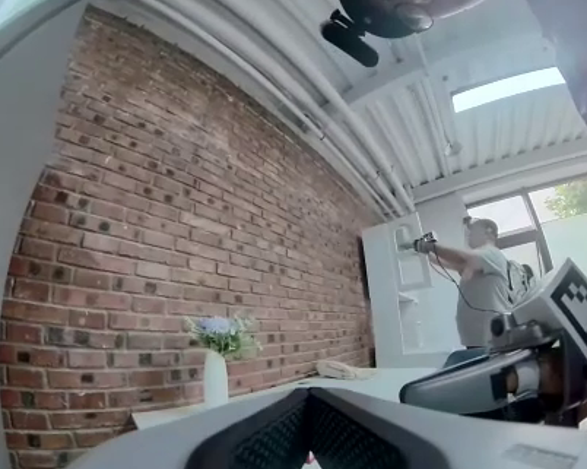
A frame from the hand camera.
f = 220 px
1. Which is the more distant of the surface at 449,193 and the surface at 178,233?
The surface at 449,193.
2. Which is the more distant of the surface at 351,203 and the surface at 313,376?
The surface at 351,203.
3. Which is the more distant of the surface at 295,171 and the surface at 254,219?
The surface at 295,171.
